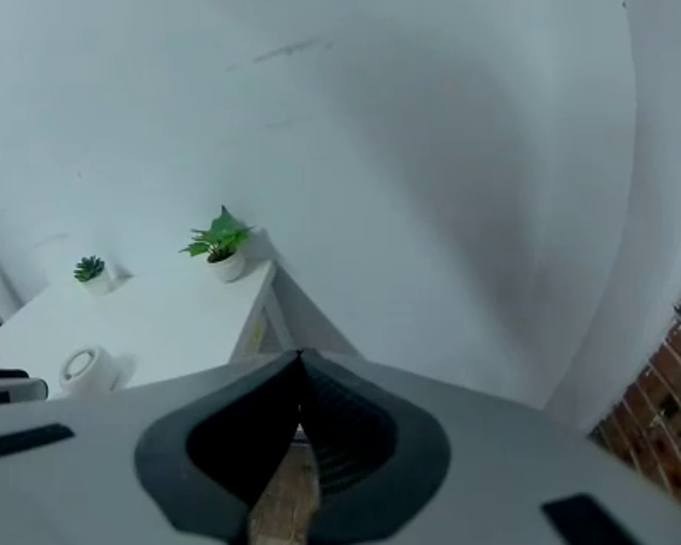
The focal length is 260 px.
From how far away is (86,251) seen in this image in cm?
43.5

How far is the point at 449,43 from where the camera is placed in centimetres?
24.0

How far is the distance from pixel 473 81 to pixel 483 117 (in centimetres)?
5.0

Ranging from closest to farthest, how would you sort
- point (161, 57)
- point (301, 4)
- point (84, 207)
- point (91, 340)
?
point (301, 4) < point (161, 57) < point (91, 340) < point (84, 207)

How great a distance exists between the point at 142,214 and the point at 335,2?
0.465 m

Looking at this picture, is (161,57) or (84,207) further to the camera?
(84,207)

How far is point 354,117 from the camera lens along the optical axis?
0.980ft

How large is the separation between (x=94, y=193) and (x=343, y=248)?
500mm

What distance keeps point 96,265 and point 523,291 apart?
0.828 meters

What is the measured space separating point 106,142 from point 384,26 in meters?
0.487

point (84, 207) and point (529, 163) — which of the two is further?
point (84, 207)

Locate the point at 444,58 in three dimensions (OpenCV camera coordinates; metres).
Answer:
(0.143, -0.262, 0.252)

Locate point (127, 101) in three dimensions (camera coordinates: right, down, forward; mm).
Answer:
(-338, -262, 268)

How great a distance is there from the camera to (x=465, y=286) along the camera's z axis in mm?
440

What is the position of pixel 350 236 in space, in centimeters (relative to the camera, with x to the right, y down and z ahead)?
(1.6, -5.4, 39.4)

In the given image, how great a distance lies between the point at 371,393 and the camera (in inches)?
3.32

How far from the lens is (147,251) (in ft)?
1.397

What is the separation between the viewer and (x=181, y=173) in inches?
13.41

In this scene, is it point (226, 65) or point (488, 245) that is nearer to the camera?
point (226, 65)

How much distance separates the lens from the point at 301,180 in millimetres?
348

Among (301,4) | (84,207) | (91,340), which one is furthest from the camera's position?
(84,207)

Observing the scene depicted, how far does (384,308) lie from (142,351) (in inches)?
15.16

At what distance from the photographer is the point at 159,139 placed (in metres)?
0.308
